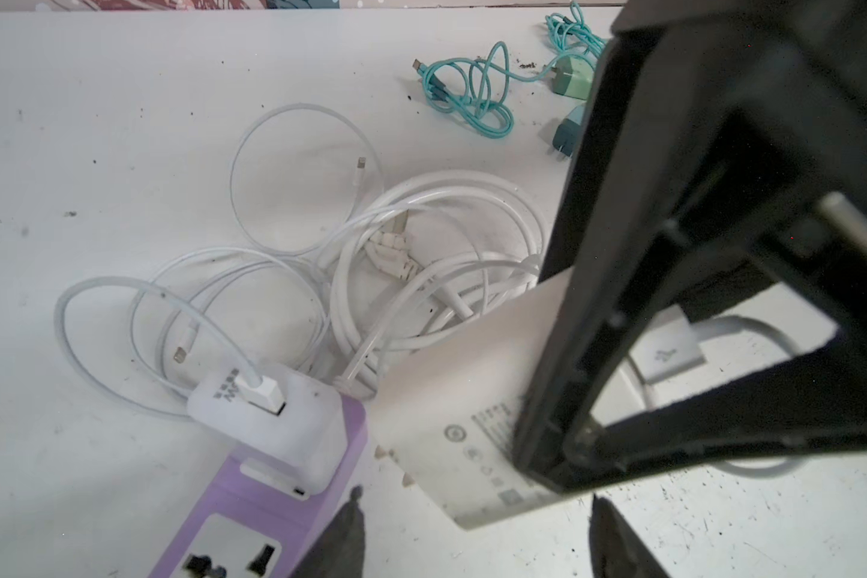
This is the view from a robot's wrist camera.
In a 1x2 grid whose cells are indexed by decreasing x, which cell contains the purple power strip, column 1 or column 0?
column 1
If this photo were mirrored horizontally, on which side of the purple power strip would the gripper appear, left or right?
left
